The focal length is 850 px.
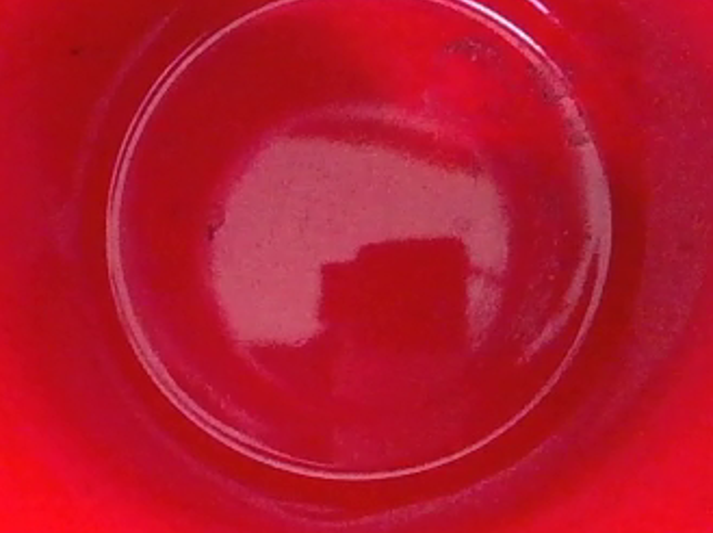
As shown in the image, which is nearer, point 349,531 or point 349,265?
point 349,531

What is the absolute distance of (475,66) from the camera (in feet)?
0.424

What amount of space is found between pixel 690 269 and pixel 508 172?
0.114 ft

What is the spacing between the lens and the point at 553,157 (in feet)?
0.419

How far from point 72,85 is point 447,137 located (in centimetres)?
5.5

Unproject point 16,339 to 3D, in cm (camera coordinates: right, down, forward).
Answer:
(-3.8, 0.8, 9.0)

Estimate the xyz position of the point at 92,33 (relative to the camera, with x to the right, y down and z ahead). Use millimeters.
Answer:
(-32, -28, 102)

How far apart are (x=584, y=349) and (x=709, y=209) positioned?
3.0 centimetres

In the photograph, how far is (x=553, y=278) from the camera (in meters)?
0.127

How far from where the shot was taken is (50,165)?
0.105 metres

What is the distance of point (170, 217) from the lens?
0.127 m

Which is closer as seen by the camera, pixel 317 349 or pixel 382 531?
pixel 382 531

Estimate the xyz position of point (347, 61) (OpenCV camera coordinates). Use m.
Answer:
(-0.002, -0.030, 0.130)

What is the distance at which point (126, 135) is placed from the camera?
123 millimetres

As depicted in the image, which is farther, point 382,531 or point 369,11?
point 369,11

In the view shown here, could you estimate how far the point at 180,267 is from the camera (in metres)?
0.127

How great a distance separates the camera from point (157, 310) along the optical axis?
0.410 feet

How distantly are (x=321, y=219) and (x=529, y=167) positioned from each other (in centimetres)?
3.1

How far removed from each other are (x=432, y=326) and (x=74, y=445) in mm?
59

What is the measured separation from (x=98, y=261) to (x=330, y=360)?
37 millimetres

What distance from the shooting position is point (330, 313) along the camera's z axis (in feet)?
0.423
